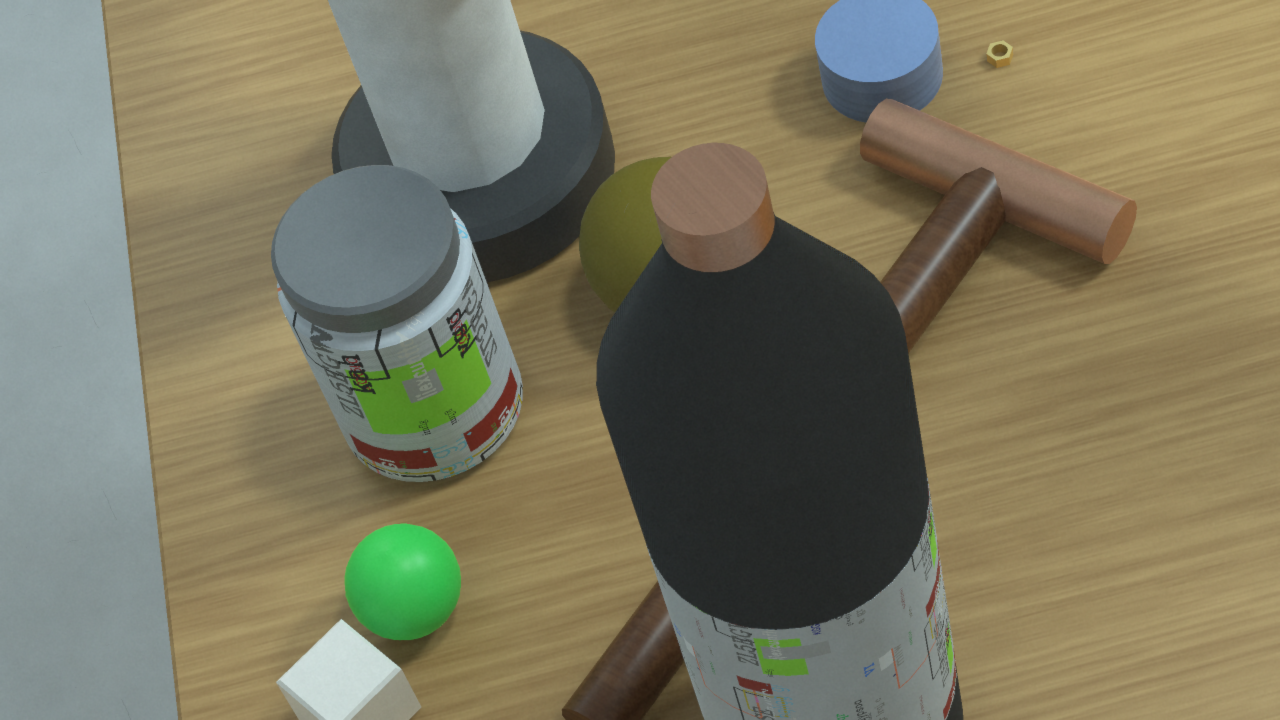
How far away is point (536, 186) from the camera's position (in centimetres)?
104.1

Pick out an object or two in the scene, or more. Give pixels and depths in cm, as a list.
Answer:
- ball [402, 582]: 94.2 cm
- bottle [777, 461]: 70.6 cm

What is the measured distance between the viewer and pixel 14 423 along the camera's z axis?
2195 mm

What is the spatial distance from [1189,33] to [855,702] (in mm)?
385

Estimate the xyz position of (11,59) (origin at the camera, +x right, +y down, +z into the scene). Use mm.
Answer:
(-584, -279, 2436)

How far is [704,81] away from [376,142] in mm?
142

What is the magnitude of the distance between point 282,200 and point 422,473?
0.167 metres

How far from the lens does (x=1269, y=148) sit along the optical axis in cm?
103.4

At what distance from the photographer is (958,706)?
2.935ft

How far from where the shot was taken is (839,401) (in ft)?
2.315

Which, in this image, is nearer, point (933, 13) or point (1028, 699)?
point (1028, 699)

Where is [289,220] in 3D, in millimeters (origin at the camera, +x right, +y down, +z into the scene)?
(-127, -50, 947)

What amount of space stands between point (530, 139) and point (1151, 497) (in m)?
0.284

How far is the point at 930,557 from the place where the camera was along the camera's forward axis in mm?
801

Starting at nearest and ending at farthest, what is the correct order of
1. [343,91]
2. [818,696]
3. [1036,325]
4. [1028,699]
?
[818,696] < [1028,699] < [1036,325] < [343,91]

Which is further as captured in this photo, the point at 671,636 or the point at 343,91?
the point at 343,91

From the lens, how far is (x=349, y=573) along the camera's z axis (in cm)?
95.4

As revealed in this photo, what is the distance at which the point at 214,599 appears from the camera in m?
0.999
